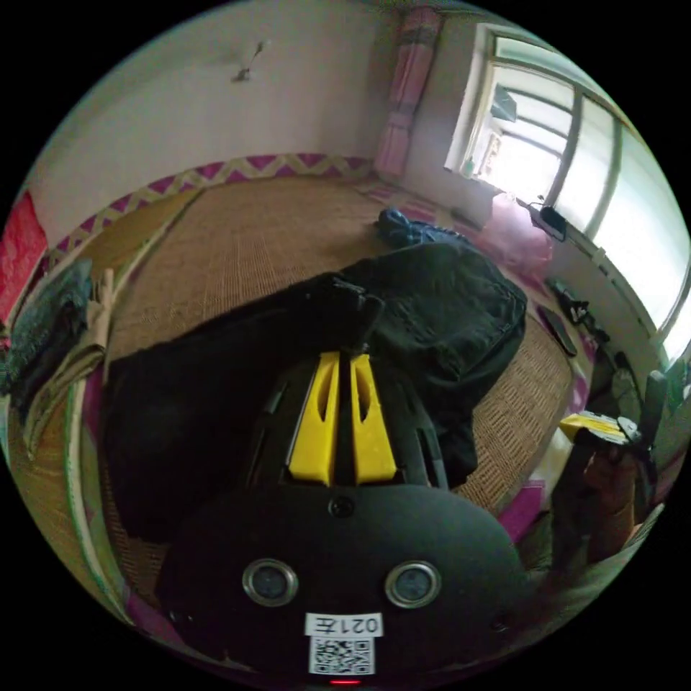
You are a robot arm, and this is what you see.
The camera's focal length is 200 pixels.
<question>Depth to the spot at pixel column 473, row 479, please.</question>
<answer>~172 mm</answer>
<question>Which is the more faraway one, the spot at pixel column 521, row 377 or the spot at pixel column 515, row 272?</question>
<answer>the spot at pixel column 515, row 272</answer>
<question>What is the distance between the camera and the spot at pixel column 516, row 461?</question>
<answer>~186 mm</answer>
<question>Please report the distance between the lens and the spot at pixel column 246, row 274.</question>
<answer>~321 mm</answer>
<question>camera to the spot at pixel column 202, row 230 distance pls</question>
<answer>~434 mm</answer>
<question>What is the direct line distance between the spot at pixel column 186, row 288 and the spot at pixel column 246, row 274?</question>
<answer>~116 mm</answer>
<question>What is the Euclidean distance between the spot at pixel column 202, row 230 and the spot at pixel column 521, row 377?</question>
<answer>~830 mm</answer>
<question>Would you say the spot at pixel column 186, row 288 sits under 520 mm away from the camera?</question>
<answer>yep</answer>
